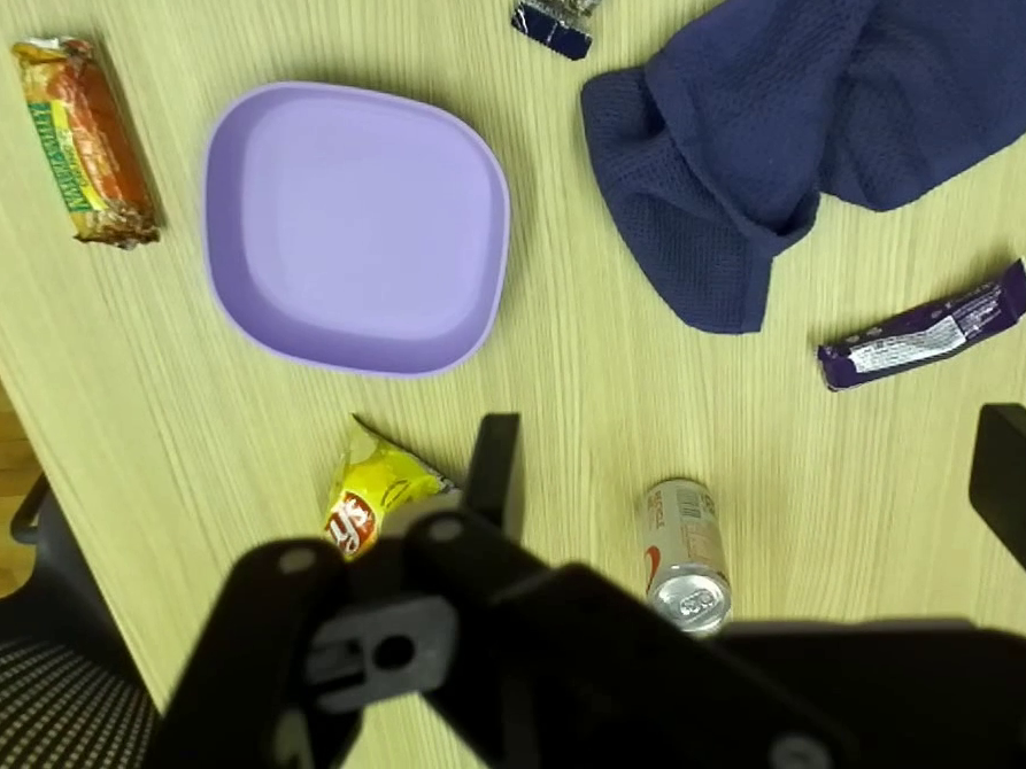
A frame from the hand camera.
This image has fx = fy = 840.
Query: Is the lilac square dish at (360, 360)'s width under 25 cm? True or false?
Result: true
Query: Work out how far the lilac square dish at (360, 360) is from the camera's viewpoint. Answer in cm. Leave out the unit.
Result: 56.9
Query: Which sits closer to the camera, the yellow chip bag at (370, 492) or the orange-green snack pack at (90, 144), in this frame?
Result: orange-green snack pack
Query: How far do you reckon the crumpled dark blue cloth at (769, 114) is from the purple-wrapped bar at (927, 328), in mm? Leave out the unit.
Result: 196
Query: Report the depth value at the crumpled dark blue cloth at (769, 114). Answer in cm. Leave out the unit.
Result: 45.9
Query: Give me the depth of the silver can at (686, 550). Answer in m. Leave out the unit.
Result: 0.559
